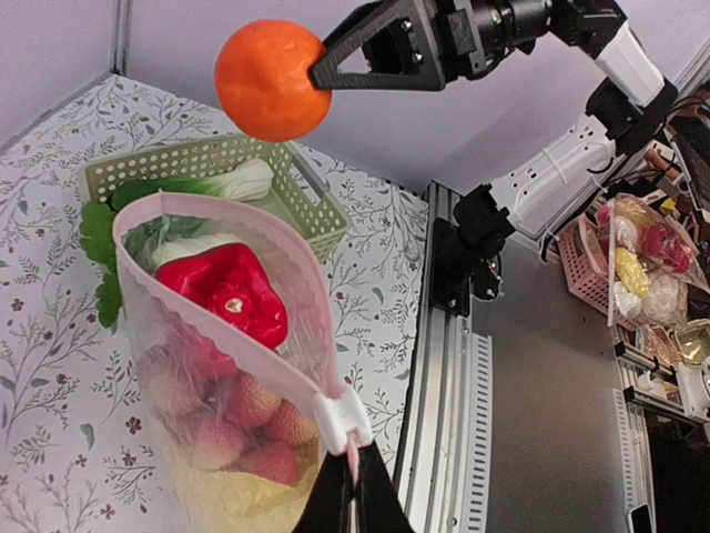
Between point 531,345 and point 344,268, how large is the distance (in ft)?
1.131

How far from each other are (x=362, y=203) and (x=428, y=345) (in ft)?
0.865

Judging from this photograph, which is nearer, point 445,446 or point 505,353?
point 445,446

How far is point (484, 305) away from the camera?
1.944 ft

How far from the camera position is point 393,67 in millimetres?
247

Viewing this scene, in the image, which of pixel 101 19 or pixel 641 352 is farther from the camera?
pixel 641 352

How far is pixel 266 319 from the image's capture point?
183 mm

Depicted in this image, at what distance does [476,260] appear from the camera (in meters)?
0.558

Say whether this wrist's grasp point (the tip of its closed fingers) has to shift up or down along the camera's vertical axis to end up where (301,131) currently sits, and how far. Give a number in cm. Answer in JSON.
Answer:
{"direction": "up", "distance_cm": 13.1}

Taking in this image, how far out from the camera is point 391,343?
484 mm

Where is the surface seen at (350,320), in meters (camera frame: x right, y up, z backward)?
(-0.002, -0.075, -0.482)

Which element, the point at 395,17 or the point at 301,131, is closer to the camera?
the point at 395,17

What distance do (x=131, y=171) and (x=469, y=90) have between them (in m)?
0.560

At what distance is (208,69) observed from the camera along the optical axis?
2.137 ft

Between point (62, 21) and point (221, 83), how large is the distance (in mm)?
568

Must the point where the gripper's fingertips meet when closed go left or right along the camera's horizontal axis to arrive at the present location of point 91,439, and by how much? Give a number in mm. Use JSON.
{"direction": "left", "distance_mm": 252}

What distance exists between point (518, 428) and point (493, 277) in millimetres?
269

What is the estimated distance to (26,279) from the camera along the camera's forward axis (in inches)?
13.14

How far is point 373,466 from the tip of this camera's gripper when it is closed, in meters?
0.019

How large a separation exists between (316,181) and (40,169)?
0.426 meters

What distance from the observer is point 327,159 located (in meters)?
0.671

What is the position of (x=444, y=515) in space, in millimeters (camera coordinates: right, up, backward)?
(107, -292, -359)

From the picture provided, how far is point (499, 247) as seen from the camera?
509mm

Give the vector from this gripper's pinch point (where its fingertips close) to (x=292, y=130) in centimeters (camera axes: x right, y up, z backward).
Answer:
(-3.6, 13.0, -12.2)

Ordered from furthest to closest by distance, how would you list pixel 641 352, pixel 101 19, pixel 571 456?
pixel 641 352 > pixel 101 19 > pixel 571 456

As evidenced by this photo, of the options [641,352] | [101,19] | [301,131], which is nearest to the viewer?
[301,131]

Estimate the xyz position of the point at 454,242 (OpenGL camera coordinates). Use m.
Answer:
(0.159, 0.029, -0.572)
